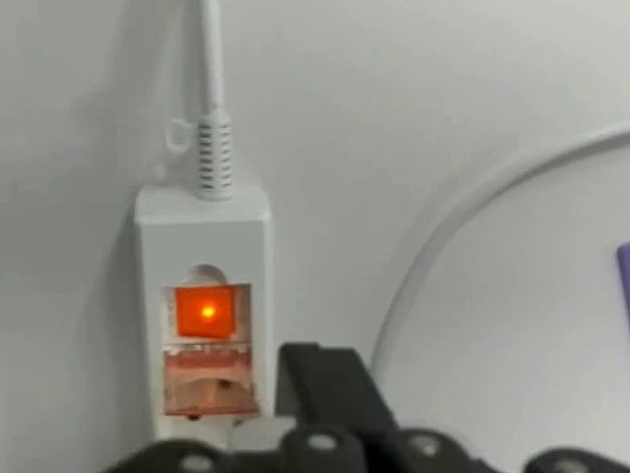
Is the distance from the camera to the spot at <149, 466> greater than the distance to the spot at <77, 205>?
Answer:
No.
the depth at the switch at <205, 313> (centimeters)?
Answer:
33.9
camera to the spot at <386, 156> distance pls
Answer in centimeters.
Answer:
35.7
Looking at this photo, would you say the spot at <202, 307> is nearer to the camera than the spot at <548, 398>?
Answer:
Yes.
